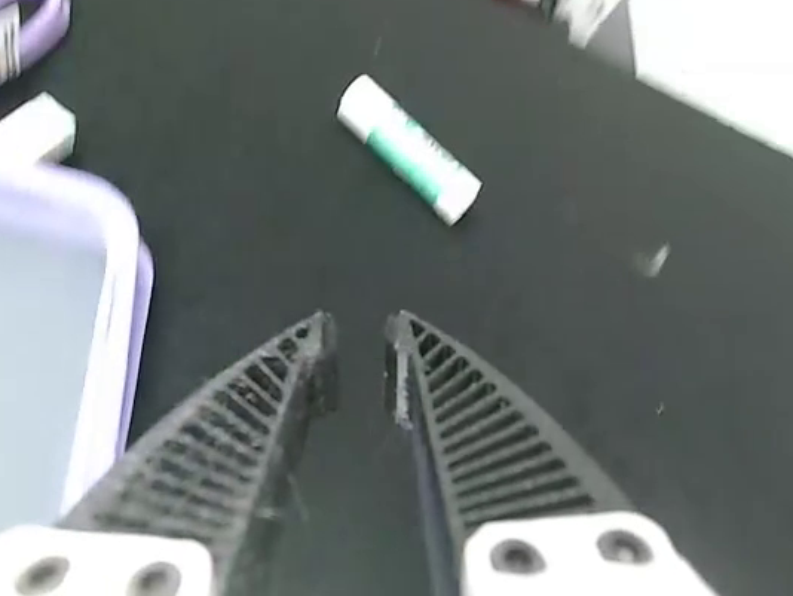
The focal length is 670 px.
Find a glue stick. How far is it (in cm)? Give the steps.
Position in the image: (409, 147)
Opposite edges: (346, 89), (469, 208)
Apparent size = √((469 − 346)² + (208 − 89)²) = 171 px
True size ≈ 8.4 cm
Depth = focal length × true size / apparent size = 670 × 8.4 / 171 = 32.9 cm
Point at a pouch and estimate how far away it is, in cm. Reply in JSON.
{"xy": [12, 314], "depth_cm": 22.4}
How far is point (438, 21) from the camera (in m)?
0.402
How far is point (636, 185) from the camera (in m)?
0.388
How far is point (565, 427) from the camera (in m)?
0.281
